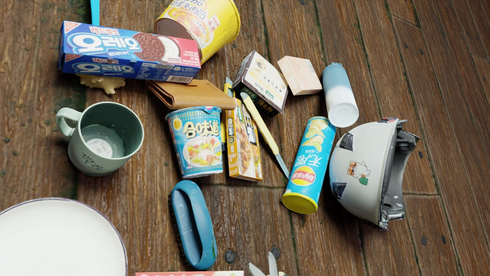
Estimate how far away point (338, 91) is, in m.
0.793
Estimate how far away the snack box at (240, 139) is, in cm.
67.8
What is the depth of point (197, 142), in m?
0.550
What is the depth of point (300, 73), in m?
0.805
